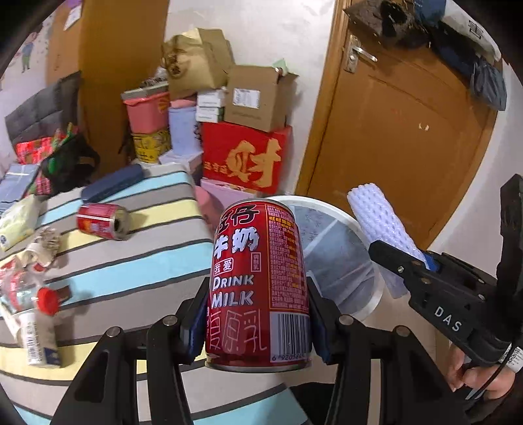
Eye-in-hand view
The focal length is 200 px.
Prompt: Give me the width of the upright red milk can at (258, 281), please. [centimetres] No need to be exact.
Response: About 5 cm

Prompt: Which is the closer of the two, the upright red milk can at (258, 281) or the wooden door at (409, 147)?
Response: The upright red milk can

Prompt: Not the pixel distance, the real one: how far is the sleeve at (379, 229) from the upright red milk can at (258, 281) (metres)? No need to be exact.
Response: About 0.12 m

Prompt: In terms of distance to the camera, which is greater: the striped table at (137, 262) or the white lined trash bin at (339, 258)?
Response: The white lined trash bin

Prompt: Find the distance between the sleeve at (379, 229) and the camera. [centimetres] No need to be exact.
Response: About 15 cm

